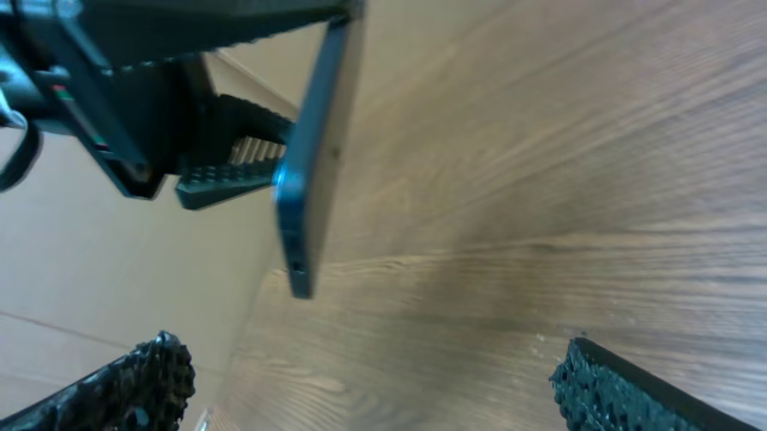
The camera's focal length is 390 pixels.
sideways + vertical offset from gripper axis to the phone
1.9 cm to the left, 3.7 cm up
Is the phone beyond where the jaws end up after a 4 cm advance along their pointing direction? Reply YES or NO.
NO
